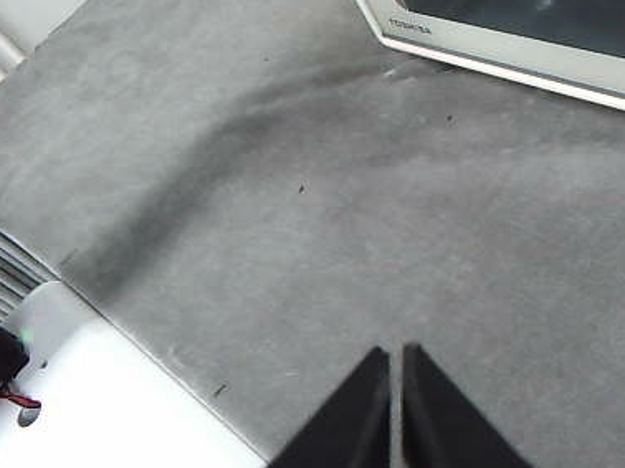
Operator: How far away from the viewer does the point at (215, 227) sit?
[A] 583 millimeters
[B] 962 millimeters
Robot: A
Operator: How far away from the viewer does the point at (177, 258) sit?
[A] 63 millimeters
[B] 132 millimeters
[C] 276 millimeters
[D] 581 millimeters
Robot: D
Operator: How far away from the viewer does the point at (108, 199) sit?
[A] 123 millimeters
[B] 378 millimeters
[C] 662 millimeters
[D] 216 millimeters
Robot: C
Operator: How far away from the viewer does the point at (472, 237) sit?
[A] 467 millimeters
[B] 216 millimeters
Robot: A
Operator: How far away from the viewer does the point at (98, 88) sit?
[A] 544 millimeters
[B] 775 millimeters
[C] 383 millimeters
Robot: B
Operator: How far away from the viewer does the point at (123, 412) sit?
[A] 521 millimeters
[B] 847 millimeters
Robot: A
